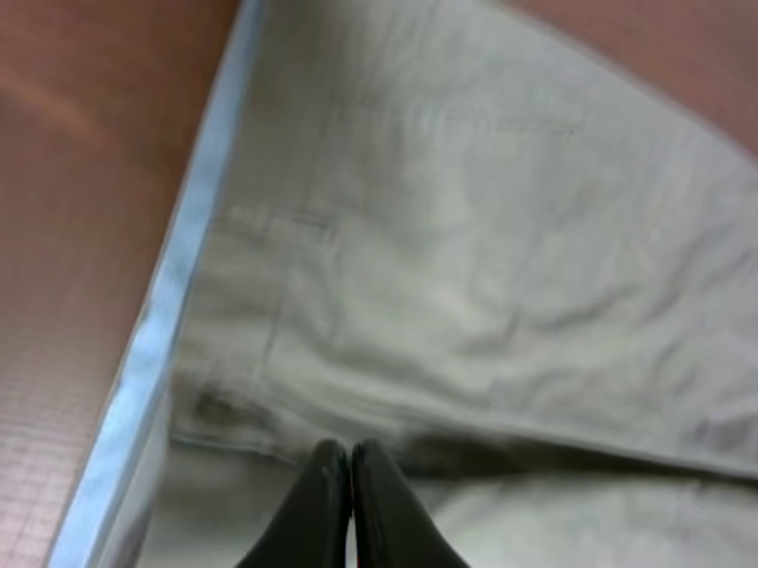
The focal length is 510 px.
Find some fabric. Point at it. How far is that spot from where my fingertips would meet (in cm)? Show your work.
Where the fingertips would meet: at (346, 466), depth ≈ 9.5 cm
Fabric: at (510, 265), depth ≈ 27.6 cm
Ahead = object depth - fingertip depth = 27.6 - 9.5 = 18.1 cm
Right of the fingertips ≈ 8.7 cm
Down from the fingertips ≈ -4.4 cm
Straight-line distance = √(ahead² + right² + down²) = √(18.1² + 8.7² + (-4.4)²) = 20.6 cm
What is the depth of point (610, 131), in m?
0.30
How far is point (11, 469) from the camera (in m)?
0.19
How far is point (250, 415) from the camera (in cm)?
22.6
